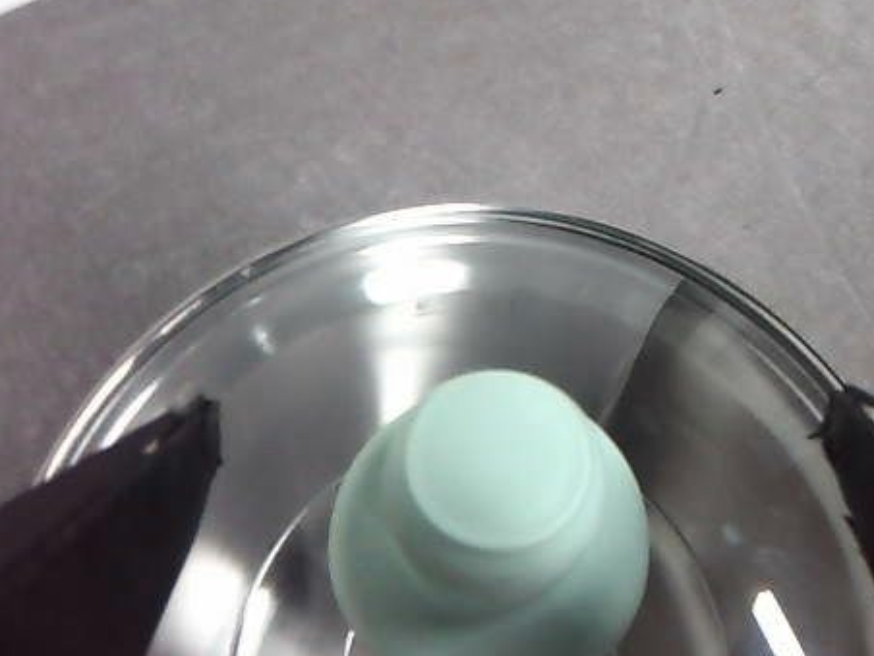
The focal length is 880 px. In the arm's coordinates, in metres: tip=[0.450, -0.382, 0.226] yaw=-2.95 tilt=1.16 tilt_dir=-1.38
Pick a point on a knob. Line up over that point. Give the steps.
Knob: at (492, 527)
Where the gripper would land: (531, 429)
Gap right in the picture ≈ -0.005 m
Gap up in the picture ≈ -0.012 m
Picture right, in the arm's axes = (cos(yaw), sin(yaw)) = (cos(-2.95), sin(-2.95)) = (-0.982, -0.190)
Picture up, in the arm's axes = (-sin(yaw), cos(yaw)) = (0.190, -0.982)
Move = gap right × picture right + gap up × picture up = -0.005 × (-0.982, -0.190) + (-0.012) × (0.190, -0.982) = (0.003, 0.013) m
Goal = tip + move = (0.450, -0.382) + (0.003, 0.013) = (0.453, -0.369) m
Length of the move = √(0.003² + 0.013²) = 0.013 m
Lined up before the move (within 0.02 m)? 0.013 < 0.02, so yes
